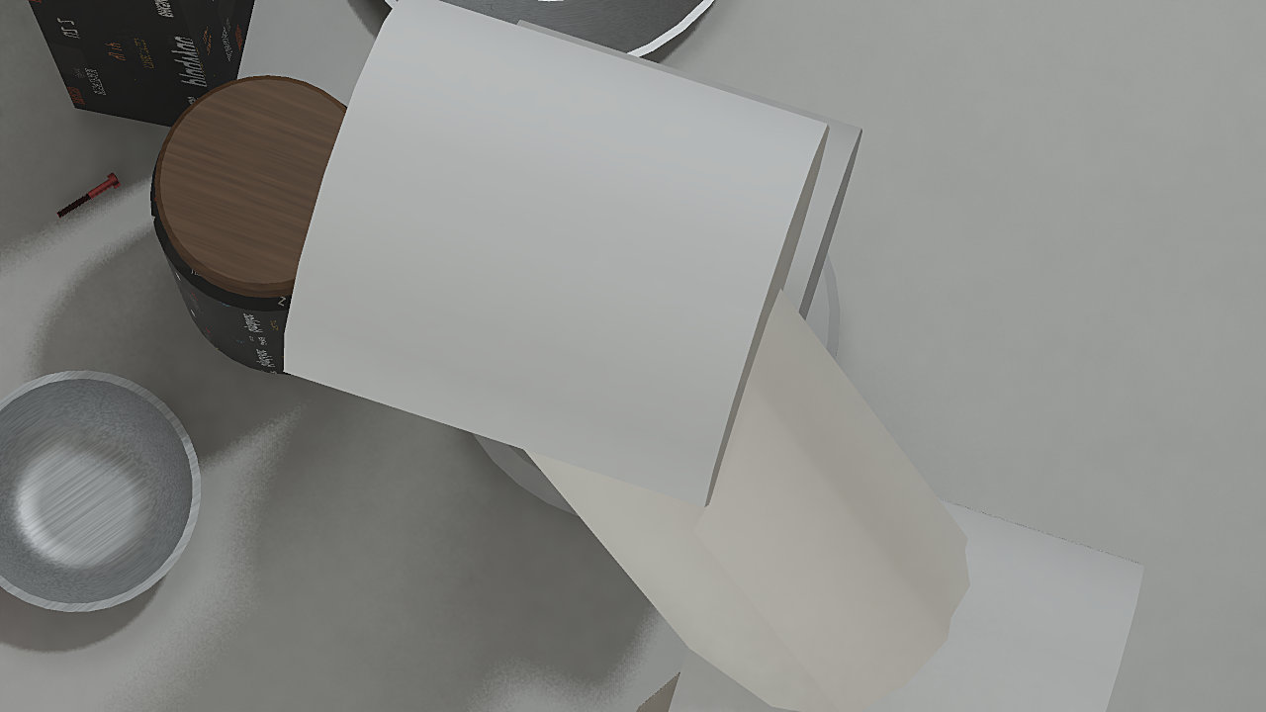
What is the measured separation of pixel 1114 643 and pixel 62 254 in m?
0.530

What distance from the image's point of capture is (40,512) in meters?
1.708

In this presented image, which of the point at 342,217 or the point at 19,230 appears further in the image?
the point at 19,230

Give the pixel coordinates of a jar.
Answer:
(243,207)

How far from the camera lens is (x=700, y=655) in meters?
1.342

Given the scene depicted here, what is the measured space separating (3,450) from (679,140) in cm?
54.0

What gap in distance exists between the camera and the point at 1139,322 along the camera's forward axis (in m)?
1.728

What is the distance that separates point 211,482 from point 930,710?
1.469 feet

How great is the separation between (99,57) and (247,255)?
0.364ft

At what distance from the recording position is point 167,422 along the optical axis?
1692 millimetres

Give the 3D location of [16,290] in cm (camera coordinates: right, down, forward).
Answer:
(-22.3, -2.4, 172.9)

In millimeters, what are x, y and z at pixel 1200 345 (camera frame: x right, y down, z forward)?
(205, -4, 1726)

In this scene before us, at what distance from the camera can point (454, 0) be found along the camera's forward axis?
1740 mm

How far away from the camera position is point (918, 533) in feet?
4.359

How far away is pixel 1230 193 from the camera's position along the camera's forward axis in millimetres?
1738

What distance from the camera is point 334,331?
1.233 metres

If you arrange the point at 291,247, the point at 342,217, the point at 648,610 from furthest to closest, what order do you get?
1. the point at 648,610
2. the point at 291,247
3. the point at 342,217

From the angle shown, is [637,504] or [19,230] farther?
[19,230]
